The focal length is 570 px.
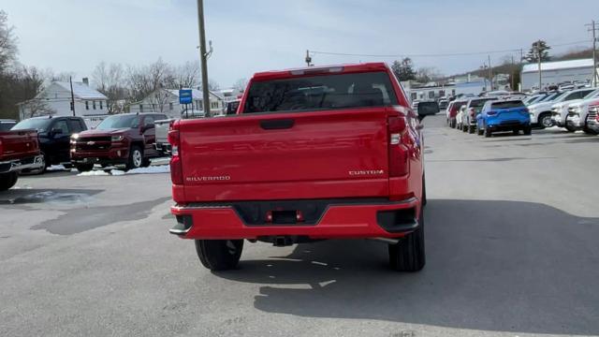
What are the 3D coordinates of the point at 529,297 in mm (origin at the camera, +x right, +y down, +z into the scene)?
(1863, 1043, 4660)

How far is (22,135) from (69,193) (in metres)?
1.87

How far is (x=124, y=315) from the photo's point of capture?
4.68m

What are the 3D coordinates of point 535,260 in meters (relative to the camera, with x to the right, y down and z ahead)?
(2.35, 0.92, 5.71)

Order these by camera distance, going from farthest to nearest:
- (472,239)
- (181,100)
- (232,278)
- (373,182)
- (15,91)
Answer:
(15,91)
(181,100)
(472,239)
(232,278)
(373,182)

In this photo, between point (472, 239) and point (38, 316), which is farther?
point (472, 239)

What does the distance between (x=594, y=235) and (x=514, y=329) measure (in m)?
3.20

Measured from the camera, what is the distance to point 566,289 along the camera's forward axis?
4.79 meters

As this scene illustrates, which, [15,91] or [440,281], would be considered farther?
[15,91]

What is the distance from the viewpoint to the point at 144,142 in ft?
63.4

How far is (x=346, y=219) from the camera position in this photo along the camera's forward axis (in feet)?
15.0

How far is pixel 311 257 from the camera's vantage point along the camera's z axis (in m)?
6.28

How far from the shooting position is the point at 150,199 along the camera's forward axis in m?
11.5

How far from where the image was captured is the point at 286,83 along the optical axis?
6.57 m

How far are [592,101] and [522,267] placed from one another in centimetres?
1729

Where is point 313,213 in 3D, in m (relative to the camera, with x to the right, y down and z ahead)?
(0.11, 0.37, 4.66)

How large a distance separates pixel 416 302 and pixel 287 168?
1.50m

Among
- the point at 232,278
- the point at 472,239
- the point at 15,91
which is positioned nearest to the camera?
the point at 232,278

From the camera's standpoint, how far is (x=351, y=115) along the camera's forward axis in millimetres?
4473

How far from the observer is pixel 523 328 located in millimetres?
4031

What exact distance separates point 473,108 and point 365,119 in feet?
86.7

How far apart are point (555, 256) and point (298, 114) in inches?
125

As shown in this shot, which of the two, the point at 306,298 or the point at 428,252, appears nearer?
the point at 306,298
